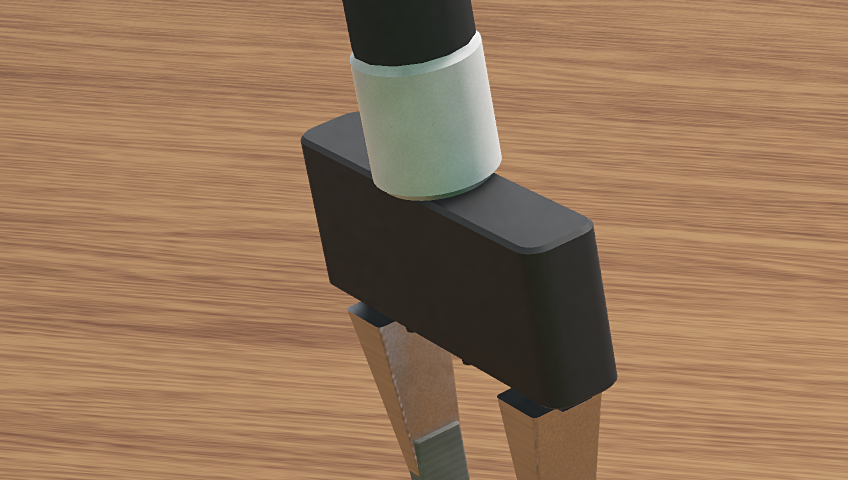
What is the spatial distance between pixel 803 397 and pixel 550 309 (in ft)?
3.231

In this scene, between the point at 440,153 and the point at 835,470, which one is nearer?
the point at 440,153

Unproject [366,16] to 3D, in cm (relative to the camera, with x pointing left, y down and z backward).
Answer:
(1.8, -6.9, -88.5)

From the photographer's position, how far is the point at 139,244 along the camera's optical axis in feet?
6.701

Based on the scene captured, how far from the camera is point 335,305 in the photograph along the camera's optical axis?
6.413 feet

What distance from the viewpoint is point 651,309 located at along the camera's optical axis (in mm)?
1950

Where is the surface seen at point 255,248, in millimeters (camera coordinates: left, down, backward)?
(120, 6, -2037)

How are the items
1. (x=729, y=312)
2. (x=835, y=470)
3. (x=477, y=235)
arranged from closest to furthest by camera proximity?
1. (x=477, y=235)
2. (x=835, y=470)
3. (x=729, y=312)

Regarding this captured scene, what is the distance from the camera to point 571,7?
247.8 cm

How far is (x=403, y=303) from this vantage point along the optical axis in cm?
95.1

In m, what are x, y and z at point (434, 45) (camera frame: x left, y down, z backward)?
(-0.003, -0.060, -0.886)

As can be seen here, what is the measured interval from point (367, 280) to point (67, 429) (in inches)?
33.84

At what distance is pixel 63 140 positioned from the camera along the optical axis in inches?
87.11

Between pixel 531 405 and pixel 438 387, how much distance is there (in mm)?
91

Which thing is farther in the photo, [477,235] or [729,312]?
[729,312]

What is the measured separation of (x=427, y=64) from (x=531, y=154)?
1.303 meters

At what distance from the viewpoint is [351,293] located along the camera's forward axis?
983 mm

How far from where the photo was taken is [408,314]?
95.1 cm

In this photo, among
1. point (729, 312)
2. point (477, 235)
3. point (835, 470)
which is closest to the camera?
point (477, 235)

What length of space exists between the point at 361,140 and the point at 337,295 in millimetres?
1010

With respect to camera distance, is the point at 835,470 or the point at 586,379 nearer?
the point at 586,379

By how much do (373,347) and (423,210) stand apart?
0.089 metres

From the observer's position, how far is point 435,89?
35.06 inches
